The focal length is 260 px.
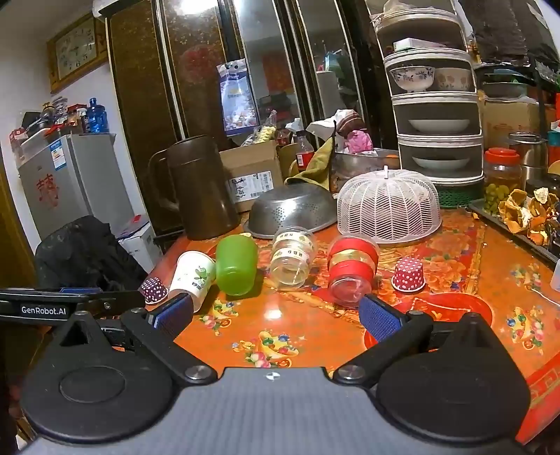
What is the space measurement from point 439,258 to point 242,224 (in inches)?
18.96

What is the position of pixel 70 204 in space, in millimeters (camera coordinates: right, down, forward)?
(-1122, -154, 1089)

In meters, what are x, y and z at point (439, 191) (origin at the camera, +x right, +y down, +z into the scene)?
(0.364, -0.094, 0.496)

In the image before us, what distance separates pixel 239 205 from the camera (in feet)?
2.498

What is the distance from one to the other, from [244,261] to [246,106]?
2.948 feet

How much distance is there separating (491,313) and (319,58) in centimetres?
122.4

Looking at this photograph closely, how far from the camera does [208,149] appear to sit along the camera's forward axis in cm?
59.8

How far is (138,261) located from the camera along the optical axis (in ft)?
3.905

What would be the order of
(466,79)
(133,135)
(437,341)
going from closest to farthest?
(437,341), (466,79), (133,135)

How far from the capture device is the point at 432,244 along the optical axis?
387mm

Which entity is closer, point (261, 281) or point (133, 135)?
point (261, 281)

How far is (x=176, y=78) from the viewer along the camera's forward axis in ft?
3.290

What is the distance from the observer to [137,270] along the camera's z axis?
3.505 ft

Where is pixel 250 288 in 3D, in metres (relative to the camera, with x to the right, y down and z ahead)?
(-0.038, 0.080, 0.368)

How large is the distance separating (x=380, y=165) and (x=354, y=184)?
0.909ft

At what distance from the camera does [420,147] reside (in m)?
0.516

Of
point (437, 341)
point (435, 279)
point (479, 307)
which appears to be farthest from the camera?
point (435, 279)

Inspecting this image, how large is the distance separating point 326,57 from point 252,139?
692 millimetres

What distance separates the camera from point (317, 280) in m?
0.379

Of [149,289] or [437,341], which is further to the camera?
[149,289]

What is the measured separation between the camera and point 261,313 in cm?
33.7

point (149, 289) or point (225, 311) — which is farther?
point (149, 289)

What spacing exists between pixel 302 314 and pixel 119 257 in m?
0.983
